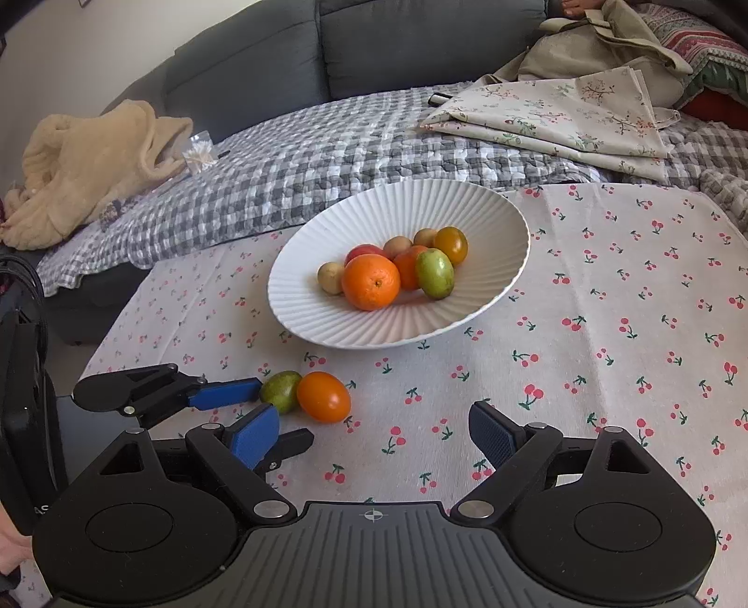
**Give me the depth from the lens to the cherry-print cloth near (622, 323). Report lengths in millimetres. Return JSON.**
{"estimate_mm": 204}

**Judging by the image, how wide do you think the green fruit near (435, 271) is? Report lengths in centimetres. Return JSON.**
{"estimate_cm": 2.6}

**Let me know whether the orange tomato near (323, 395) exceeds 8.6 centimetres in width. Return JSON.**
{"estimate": false}

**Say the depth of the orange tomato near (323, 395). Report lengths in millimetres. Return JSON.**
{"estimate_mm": 214}

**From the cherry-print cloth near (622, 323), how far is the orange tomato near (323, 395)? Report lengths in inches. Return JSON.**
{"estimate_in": 8.4}

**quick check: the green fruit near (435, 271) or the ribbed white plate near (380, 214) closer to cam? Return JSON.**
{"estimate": "green fruit"}

